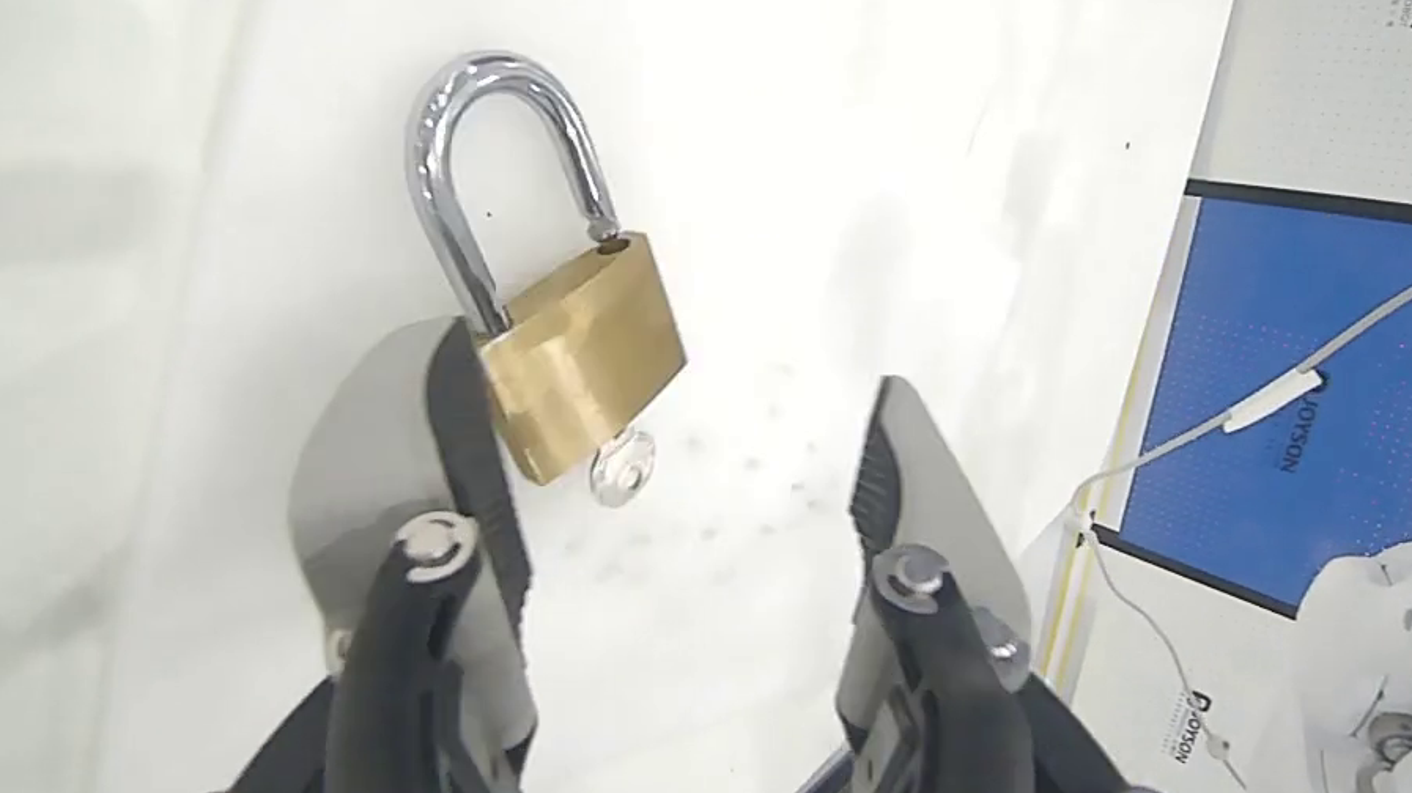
1. Which half of the picture (left or right) would you mask so that the silver shackle stays visible?
right
2. To remove the silver shackle from the shot by discarding one half, right or left, which half goes?
left
